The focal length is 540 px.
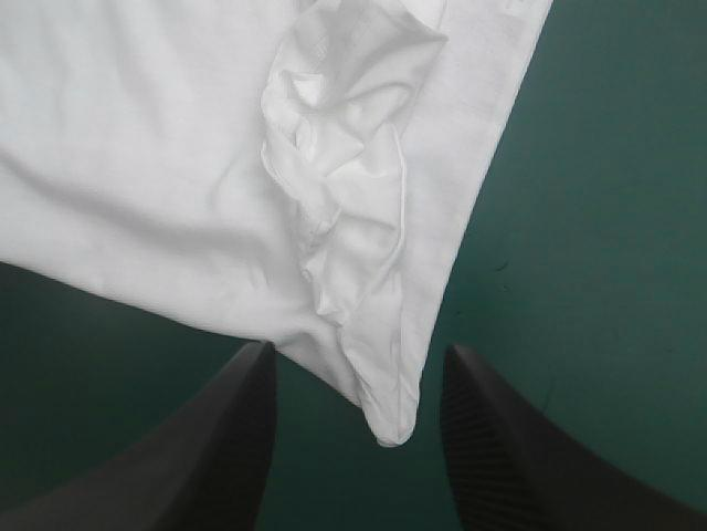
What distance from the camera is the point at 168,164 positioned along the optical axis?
30.4 cm

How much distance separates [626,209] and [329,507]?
0.708 feet

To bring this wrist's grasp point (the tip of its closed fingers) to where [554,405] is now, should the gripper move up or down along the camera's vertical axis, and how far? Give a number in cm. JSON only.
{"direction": "down", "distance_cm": 5.1}

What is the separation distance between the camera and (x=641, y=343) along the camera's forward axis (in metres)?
0.270

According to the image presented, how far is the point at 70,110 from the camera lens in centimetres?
31.2

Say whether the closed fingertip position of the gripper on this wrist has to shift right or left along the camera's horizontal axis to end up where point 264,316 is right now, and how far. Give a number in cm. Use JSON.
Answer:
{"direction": "left", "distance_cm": 4.9}

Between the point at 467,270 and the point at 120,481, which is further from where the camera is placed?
the point at 467,270

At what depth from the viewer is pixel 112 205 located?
1.008ft

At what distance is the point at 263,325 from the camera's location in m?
0.294

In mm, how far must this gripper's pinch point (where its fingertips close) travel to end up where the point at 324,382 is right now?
176

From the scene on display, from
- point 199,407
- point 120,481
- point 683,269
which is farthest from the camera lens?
point 683,269

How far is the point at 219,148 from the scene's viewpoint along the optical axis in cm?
30.0

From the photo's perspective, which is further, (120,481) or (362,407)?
(362,407)

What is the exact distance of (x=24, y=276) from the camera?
31.9cm

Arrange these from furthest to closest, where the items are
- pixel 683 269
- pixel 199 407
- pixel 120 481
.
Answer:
pixel 683 269
pixel 199 407
pixel 120 481

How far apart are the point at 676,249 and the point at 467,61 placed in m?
0.138

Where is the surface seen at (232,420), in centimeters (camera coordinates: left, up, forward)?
(1.9, -2.9, 8.7)

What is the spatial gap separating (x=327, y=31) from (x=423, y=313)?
6.22 inches

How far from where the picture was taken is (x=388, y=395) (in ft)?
0.928

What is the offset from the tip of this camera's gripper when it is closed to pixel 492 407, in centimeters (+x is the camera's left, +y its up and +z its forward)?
(-2.2, 0.4, -3.2)

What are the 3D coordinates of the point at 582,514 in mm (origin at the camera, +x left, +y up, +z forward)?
(-26, -31, 62)

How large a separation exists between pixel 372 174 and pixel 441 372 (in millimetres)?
109

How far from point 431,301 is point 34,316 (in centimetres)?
22.7

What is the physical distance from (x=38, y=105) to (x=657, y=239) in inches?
13.37

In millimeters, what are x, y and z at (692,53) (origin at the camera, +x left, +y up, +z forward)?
(-165, 90, 267)

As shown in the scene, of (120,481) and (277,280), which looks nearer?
(120,481)

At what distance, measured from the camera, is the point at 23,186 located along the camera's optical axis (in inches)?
12.26
